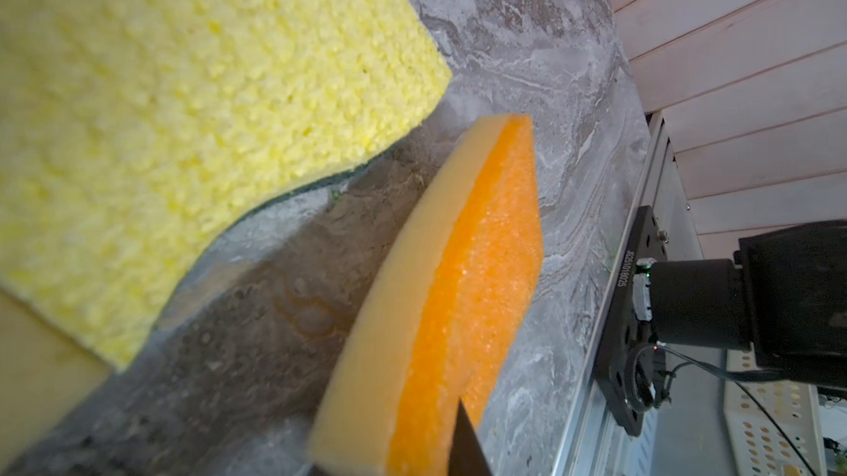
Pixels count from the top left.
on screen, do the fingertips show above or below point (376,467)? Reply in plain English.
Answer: In the picture, the fingertips are above point (376,467).
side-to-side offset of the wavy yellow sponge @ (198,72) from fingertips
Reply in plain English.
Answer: The lateral move that lines the hand up with the wavy yellow sponge @ (198,72) is 4.4 cm left.
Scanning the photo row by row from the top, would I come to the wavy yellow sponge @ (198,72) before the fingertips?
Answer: Yes.
